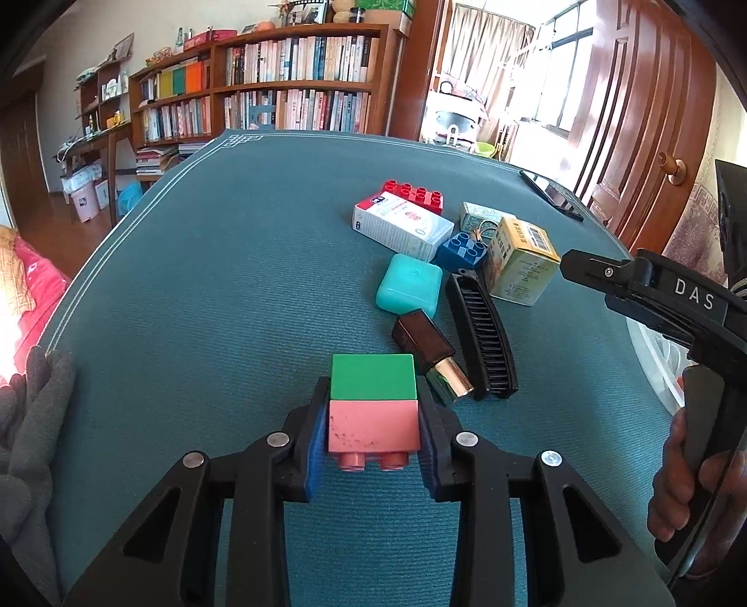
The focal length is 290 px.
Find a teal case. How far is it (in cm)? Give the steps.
Location: (410, 290)
Endpoints: (383, 278), (438, 297)
Size in the image = √((438 - 383)² + (297 - 278)²) = 58 px
Actual size ≈ 3.8 cm
Distance = focal length · actual size / size in the image = 290 · 3.8 / 58 = 19.0 cm
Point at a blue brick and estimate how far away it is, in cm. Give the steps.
Location: (462, 252)
Endpoints: (441, 244), (480, 265)
Size in the image = √((480 - 441)² + (265 - 244)²) = 44 px
Actual size ≈ 3.5 cm
Distance = focal length · actual size / size in the image = 290 · 3.5 / 44 = 23.1 cm
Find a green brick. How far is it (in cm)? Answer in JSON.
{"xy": [374, 376], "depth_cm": 10.3}
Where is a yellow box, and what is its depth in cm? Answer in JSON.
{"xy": [521, 262], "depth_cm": 18.4}
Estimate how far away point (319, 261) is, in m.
0.213
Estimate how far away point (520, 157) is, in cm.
323.2
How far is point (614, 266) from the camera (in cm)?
10.4
